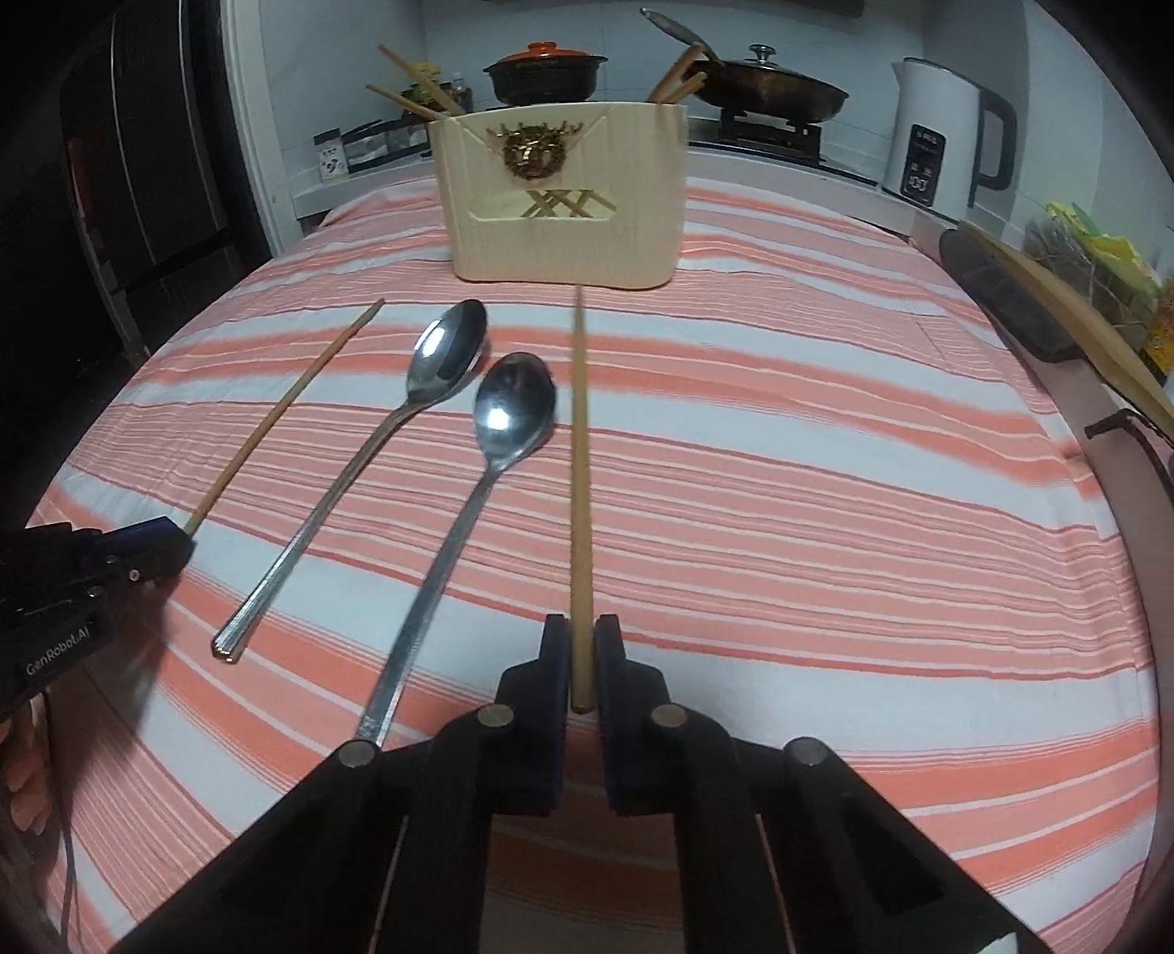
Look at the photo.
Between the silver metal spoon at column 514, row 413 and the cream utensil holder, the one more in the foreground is the silver metal spoon.
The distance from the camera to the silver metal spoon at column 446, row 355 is 7.9 inches.
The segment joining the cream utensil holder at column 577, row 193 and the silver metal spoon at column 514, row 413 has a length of 6.5 inches.
